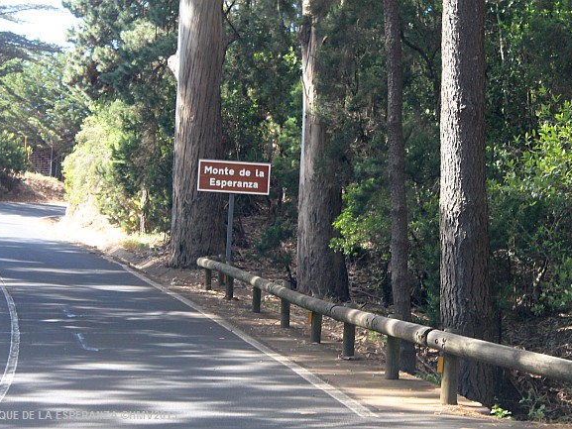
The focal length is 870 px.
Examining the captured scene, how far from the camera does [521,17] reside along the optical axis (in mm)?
16755

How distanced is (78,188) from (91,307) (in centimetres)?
2906

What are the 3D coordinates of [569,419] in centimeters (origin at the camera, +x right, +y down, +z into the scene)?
(419, 304, 1288)

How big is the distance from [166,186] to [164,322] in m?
16.8

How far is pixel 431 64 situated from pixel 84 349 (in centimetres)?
940

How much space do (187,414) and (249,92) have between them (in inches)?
832

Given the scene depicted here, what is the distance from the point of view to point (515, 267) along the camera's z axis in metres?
16.2

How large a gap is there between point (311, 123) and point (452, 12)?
328 inches

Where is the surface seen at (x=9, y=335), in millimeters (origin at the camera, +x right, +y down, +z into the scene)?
(-4056, 1774, 12874)

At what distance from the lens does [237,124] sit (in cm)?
2882

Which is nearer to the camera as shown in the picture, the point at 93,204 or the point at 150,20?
the point at 150,20

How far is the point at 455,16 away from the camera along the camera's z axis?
1203 cm

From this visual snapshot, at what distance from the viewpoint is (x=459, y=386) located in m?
13.3

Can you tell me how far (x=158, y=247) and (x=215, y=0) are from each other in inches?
412

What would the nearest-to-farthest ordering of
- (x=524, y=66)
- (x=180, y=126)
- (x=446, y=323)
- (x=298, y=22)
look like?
(x=446, y=323)
(x=524, y=66)
(x=298, y=22)
(x=180, y=126)

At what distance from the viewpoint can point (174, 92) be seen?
30.3m

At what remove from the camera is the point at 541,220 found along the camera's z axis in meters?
14.9

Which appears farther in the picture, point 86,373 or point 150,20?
point 150,20

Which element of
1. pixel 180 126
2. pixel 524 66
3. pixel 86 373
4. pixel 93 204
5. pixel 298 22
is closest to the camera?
pixel 86 373

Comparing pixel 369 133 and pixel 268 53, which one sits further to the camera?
pixel 268 53

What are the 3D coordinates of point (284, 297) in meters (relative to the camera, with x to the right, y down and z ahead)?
(-0.03, 1.37, 14.38)

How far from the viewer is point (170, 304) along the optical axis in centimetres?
1725

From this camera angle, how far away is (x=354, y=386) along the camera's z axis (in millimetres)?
10217
